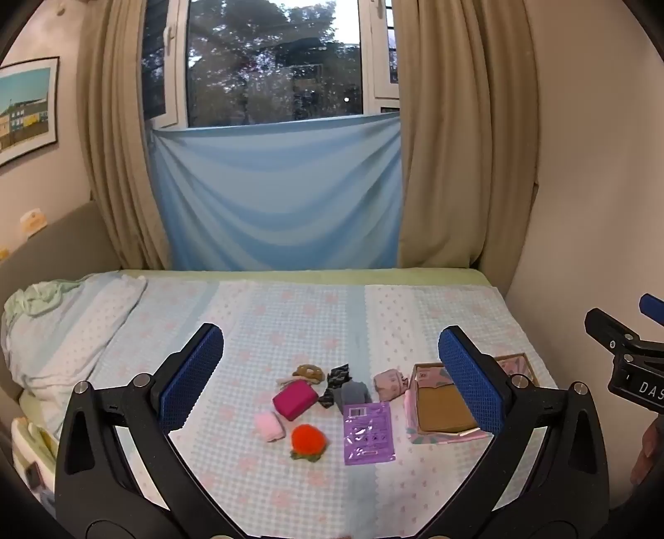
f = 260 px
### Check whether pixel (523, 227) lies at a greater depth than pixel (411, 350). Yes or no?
yes

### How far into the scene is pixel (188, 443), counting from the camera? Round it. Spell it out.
sixteen inches

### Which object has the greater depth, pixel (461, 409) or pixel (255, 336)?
pixel (255, 336)

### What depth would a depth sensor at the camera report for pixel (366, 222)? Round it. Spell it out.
forty-seven inches

